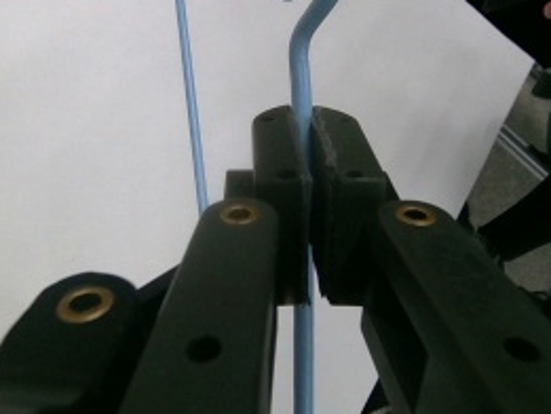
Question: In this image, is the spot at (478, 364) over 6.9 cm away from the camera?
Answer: no

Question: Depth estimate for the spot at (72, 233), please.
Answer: Depth: 30.5 cm.

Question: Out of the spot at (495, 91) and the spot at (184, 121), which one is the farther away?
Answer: It would be the spot at (495, 91).

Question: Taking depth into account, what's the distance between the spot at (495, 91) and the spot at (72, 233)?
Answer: approx 46.2 cm

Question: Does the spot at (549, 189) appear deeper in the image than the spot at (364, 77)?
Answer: yes

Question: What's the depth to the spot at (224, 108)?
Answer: The depth is 37.7 cm.

